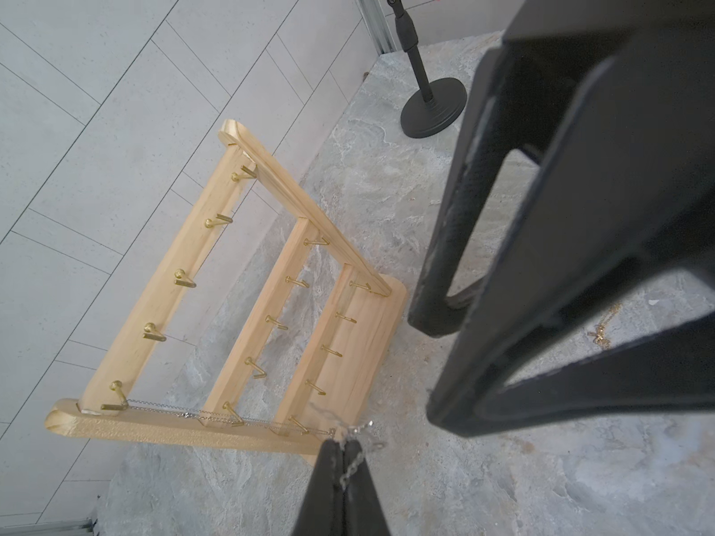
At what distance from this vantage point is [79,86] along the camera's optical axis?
42.2 centimetres

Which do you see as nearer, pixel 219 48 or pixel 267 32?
pixel 219 48

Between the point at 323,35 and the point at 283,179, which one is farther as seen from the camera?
the point at 323,35

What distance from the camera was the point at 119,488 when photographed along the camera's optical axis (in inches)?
20.47

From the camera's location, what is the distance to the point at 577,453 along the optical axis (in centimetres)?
25.8

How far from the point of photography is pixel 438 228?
9.3 cm

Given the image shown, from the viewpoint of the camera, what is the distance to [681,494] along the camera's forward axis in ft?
0.732

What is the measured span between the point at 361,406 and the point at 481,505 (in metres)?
0.150

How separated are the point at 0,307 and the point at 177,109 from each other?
0.389 m

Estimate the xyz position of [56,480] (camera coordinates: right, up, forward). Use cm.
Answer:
(-55.8, -36.8, 51.5)

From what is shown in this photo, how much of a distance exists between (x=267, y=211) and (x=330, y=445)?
24.01 inches

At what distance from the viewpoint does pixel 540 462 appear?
0.267 metres

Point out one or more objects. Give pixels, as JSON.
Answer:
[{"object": "necklace", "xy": [353, 431]}]

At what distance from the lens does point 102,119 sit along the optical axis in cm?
44.6

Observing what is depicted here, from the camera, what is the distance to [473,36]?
1.997 feet

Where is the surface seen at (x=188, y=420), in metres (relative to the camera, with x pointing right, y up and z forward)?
(-0.140, -0.119, 0.238)

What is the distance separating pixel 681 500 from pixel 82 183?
0.751m

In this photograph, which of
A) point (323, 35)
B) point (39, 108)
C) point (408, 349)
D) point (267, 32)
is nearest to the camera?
point (408, 349)
